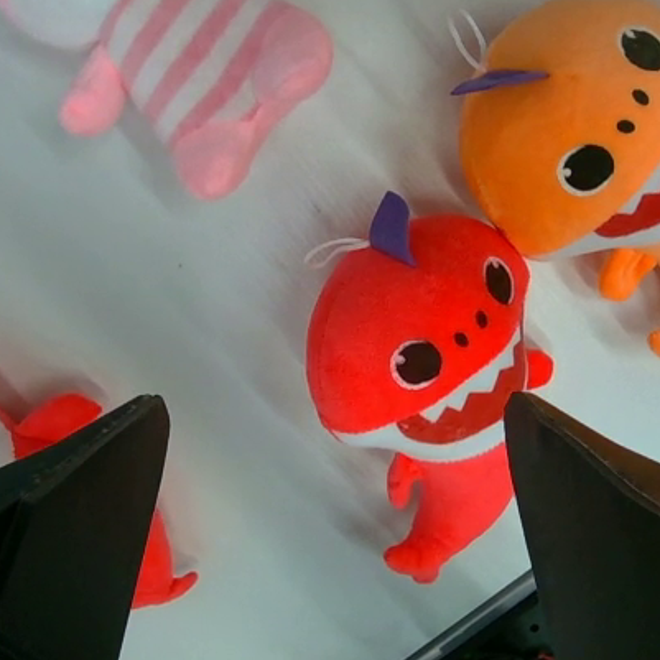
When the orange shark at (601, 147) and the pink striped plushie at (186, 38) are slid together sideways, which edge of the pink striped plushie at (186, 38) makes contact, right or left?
Right.
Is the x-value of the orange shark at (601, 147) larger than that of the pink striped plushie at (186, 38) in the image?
Yes.
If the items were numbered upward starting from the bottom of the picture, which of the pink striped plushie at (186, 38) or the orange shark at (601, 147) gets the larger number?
The pink striped plushie.
